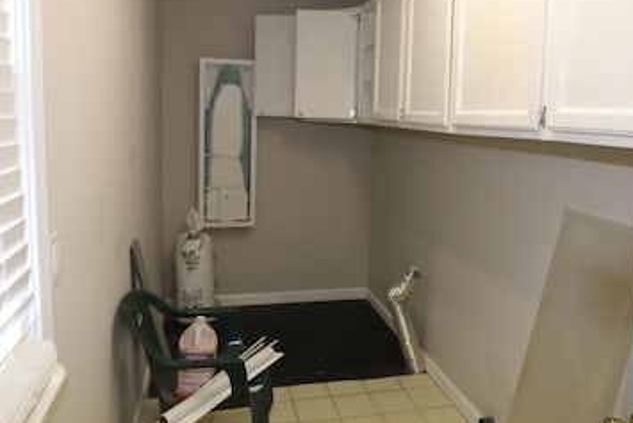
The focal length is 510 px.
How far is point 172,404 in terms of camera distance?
6.97 ft

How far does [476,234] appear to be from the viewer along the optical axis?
263 cm

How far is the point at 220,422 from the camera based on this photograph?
2680 mm

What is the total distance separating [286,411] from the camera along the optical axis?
2749 millimetres

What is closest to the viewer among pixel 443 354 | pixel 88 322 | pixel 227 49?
pixel 88 322

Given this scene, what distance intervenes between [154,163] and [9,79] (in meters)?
2.52

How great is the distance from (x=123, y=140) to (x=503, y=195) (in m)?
1.75

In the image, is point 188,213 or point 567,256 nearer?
point 567,256

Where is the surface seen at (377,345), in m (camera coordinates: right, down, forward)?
(0.42, 0.89, 3.52)

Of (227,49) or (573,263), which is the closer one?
(573,263)

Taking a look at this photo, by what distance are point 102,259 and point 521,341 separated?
5.69 ft

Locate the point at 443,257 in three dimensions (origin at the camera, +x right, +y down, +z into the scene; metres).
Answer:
(0.76, 0.27, 3.04)

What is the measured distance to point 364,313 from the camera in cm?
410

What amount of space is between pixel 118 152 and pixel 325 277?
8.56 feet

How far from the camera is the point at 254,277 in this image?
14.1 ft

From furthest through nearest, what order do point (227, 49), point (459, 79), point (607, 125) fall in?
point (227, 49)
point (459, 79)
point (607, 125)

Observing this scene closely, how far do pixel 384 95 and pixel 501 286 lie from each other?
1.18 metres

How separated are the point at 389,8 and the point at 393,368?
84.2 inches

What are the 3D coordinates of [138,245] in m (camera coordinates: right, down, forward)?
(-0.87, 0.16, 2.60)

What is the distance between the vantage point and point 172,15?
3.79 m

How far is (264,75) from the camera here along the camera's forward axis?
377cm

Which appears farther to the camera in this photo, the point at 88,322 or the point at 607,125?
the point at 88,322

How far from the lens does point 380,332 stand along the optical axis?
373 centimetres
